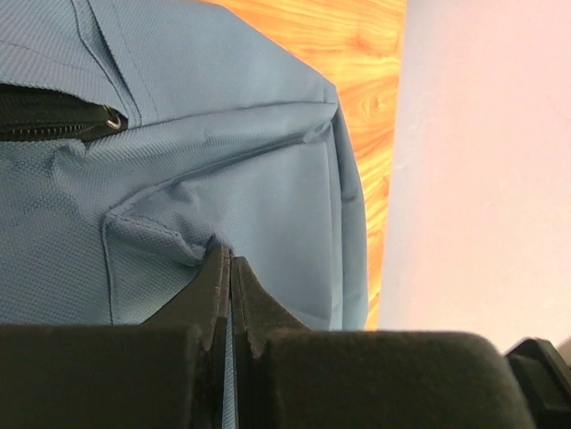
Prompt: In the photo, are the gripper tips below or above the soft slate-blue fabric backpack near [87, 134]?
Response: below

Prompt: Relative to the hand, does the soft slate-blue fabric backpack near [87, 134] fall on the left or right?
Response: left

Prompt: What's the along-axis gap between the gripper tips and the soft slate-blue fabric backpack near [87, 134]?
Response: 28 mm

